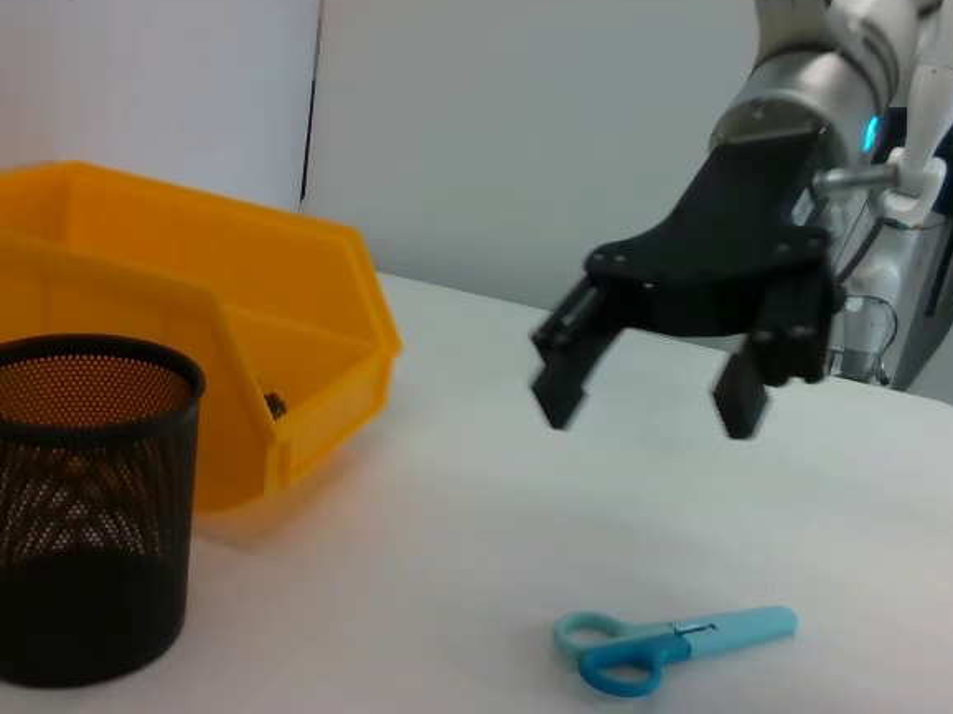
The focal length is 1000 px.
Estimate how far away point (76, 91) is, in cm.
57.9
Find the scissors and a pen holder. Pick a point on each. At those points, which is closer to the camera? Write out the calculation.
Scissors: at (668, 652), depth: about 42.4 cm
Pen holder: at (83, 518), depth: about 34.3 cm
Compare the depths: 34.3 < 42.4
Closer: pen holder
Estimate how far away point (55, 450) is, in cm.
32.8
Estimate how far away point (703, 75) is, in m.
0.812
